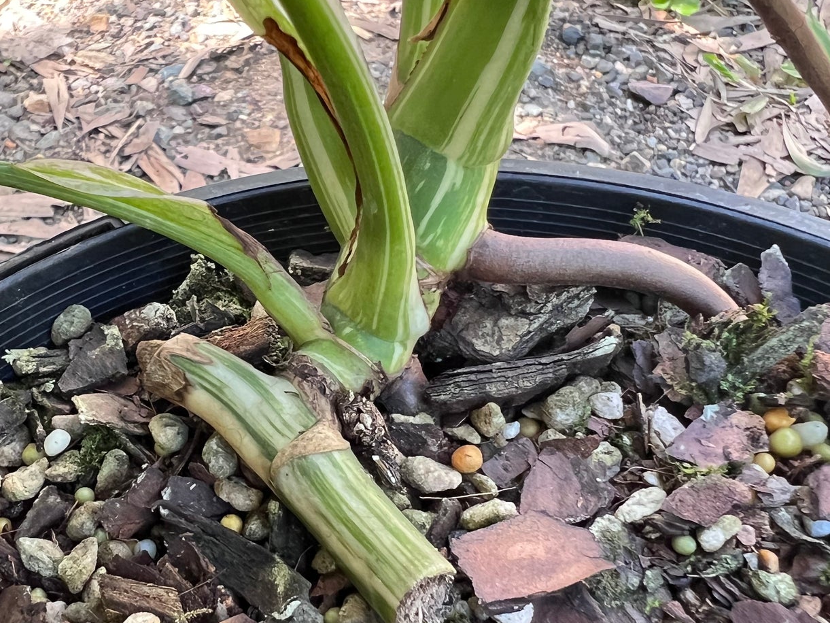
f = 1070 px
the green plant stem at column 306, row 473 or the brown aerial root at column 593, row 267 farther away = The brown aerial root.
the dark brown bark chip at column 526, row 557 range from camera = 7.6 in.
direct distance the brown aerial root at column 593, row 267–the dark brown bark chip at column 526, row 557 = 2.6 in.
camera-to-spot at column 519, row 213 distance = 9.8 in.
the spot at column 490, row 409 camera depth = 8.7 in.
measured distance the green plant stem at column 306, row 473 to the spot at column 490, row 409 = 2.0 in.
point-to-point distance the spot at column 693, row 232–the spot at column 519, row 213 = 1.6 in.
